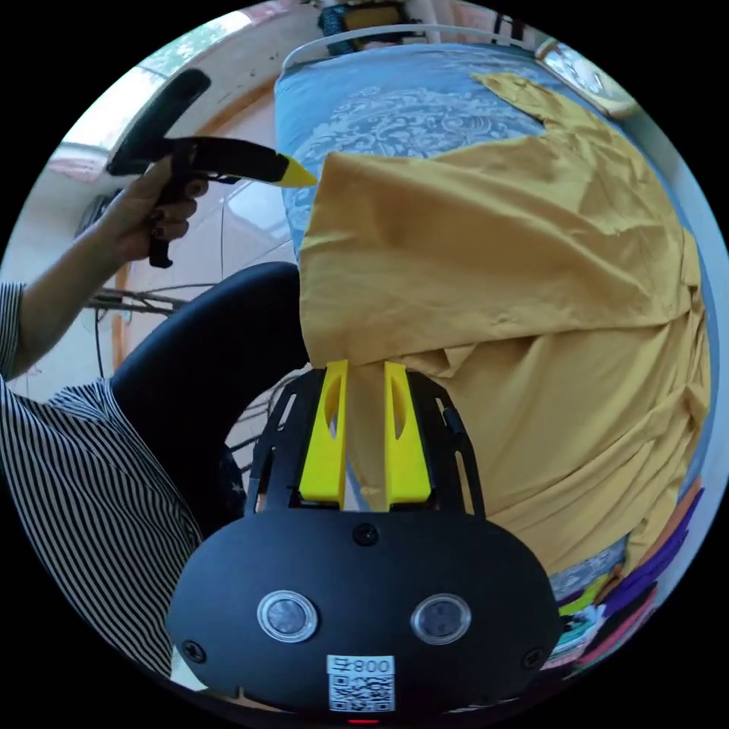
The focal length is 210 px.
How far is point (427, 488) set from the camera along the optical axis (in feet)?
0.198

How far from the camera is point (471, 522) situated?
0.148 ft

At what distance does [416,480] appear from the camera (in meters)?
0.063

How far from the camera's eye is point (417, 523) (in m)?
0.046
